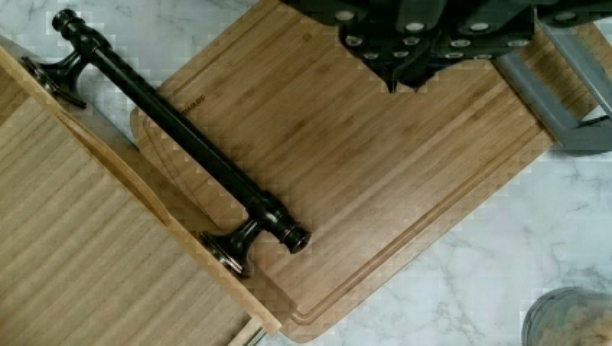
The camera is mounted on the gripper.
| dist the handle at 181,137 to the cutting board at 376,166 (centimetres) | 18.2 |
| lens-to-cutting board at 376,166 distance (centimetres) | 42.9 |
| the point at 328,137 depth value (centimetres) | 43.6 |
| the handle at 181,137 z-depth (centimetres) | 38.6 |
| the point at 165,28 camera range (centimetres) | 47.1 |
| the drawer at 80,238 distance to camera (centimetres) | 43.9 |
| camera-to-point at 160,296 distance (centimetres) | 42.5 |
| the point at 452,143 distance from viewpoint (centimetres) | 42.6 |
